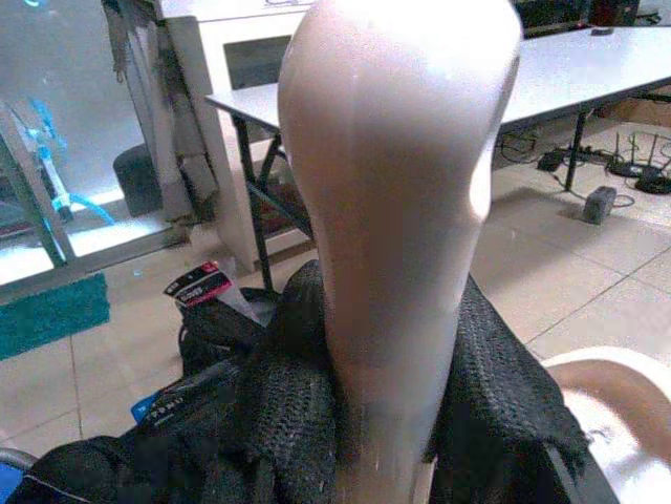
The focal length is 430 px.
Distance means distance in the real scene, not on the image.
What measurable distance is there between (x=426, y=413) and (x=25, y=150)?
1643 mm

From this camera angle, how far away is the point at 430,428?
0.221ft

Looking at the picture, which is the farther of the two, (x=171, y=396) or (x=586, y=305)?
(x=586, y=305)

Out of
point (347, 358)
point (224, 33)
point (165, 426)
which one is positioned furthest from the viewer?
point (224, 33)

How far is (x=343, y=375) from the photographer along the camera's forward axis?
0.207 ft

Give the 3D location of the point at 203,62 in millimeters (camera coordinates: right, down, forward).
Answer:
(-360, -524, 1158)

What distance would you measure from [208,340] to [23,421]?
1.808ft

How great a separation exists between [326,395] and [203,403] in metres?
0.814

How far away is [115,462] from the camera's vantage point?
0.594m

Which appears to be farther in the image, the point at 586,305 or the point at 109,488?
the point at 586,305

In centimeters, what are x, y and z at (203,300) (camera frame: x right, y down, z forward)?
(-27.9, 9.7, 90.1)

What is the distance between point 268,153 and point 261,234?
260 mm

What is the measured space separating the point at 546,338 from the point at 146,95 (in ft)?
4.651

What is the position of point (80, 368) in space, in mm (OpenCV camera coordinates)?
(-683, 301, 1139)

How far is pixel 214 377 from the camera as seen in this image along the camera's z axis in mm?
805

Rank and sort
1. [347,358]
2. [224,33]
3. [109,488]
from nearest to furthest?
1. [347,358]
2. [109,488]
3. [224,33]

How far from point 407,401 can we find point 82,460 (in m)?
0.671

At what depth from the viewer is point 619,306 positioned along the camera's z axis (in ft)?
3.911

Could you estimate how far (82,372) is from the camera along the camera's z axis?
112.3cm

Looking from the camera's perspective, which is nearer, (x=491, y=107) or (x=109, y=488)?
(x=491, y=107)

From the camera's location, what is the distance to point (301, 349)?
6.4 centimetres

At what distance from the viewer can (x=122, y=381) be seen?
1.081 m

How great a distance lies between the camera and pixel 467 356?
63 millimetres
